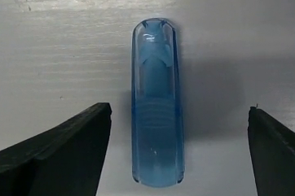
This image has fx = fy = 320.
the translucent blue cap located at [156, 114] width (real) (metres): 0.024
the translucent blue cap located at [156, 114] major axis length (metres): 0.084
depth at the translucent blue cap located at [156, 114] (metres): 0.153
